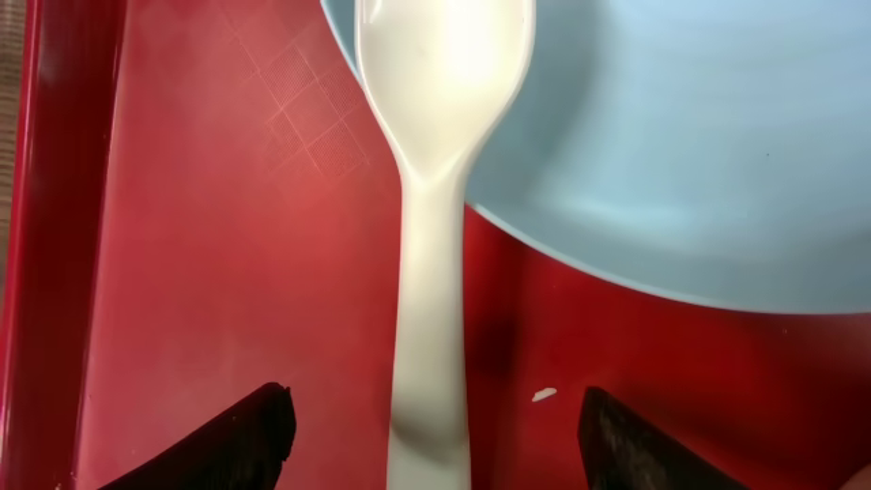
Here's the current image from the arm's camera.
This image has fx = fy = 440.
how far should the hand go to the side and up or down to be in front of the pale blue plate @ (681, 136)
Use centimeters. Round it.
6 right, then 5 up

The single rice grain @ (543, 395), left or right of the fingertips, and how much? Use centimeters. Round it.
3 right

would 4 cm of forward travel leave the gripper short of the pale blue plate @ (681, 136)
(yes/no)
no

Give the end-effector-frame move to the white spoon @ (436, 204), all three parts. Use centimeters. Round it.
0 right, then 4 up, then 1 forward

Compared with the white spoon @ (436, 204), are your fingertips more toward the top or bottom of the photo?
bottom

